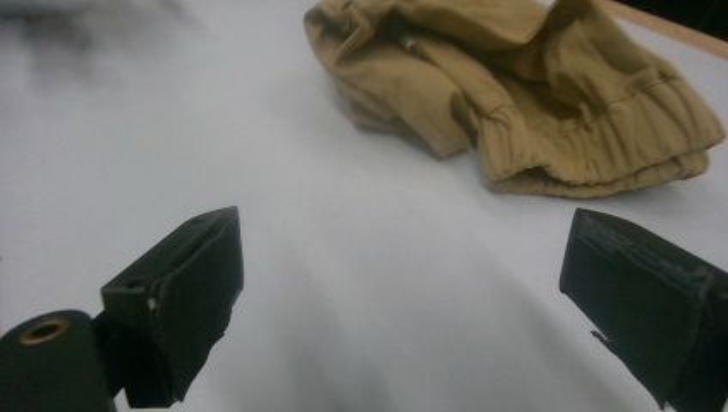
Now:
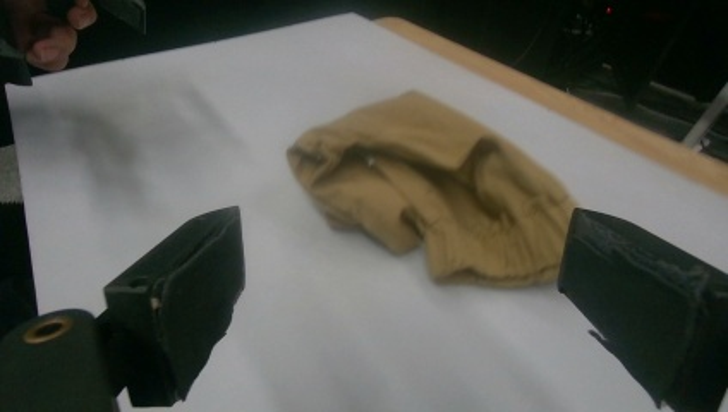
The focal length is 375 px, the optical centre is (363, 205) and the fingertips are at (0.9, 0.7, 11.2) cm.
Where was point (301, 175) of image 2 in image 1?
[322, 52]
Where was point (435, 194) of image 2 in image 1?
[493, 79]
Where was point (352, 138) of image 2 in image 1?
[390, 0]
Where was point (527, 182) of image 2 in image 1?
[624, 54]
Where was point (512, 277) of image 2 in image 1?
[594, 183]
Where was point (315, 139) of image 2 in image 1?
[341, 1]
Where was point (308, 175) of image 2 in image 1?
[330, 52]
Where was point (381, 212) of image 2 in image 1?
[426, 96]
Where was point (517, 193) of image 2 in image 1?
[608, 70]
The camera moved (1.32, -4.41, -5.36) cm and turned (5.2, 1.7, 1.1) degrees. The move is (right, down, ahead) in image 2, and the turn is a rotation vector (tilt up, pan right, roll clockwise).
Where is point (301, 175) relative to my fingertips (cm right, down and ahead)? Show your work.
In image 1: (322, 52)
Lens distortion: small
Corrected for the turn = (322, 52) rotated by (-5.2, -1.7, -1.1) degrees = (310, 91)
Parallax in y = 91 - 175 = -84 px
Pixels from centre = 91 - 205 = -114 px
Depth = (focal length * move down - pixels from centre * move ahead) / parallax = (375 * (-4.41) - (-114) * (-5.36)) / (-84) = (-1653.75 - 611.04) / (-84) = -2264.79 / (-84) = 27.0 cm
Right of the camera = (x - centre x) * depth / focal length = (301 - 363) * 27.0 / 375 = -4.5 cm
Down from the camera = (y - centre y) * depth / focal length = (175 - 205) * 27.0 / 375 = -2.2 cm
Offset = (right, down, depth) - fingertips = (-4.5, -2.2, 27.0) - (0.9, 0.7, 11.2) = (-5.4, -2.9, 15.8) cm
Between the fingers? no
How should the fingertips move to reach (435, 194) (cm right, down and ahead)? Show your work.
In image 1: (493, 79)
Lens distortion: small
Corrected for the turn = (493, 79) rotated by (-5.2, -1.7, -1.1) degrees = (475, 115)
Parallax in y = 115 - 194 = -79 px
Pixels from centre = 115 - 205 = -90 px
Depth = (focal length * move down - pixels from centre * move ahead) / parallax = (375 * (-4.41) - (-90) * (-5.36)) / (-79) = (-1653.75 - 482.4) / (-79) = -2136.15 / (-79) = 27.0 cm
Right of the camera = (x - centre x) * depth / focal length = (435 - 363) * 27.0 / 375 = 5.2 cm
Down from the camera = (y - centre y) * depth / focal length = (194 - 205) * 27.0 / 375 = -0.8 cm
Offset = (right, down, depth) - fingertips = (5.2, -0.8, 27.0) - (0.9, 0.7, 11.2) = (4.3, -1.5, 15.8) cm
Between the fingers? no
